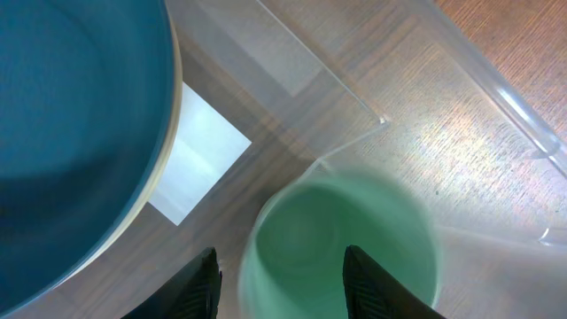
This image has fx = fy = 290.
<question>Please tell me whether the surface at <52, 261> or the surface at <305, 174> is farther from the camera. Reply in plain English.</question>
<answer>That's the surface at <305, 174>.</answer>
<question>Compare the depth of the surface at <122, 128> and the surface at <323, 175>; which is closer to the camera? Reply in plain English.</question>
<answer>the surface at <122, 128></answer>
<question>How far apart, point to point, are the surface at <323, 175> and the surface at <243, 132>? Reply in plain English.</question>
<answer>Around 0.063 metres, point to point.</answer>
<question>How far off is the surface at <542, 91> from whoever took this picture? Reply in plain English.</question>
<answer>That's 0.236 metres.</answer>
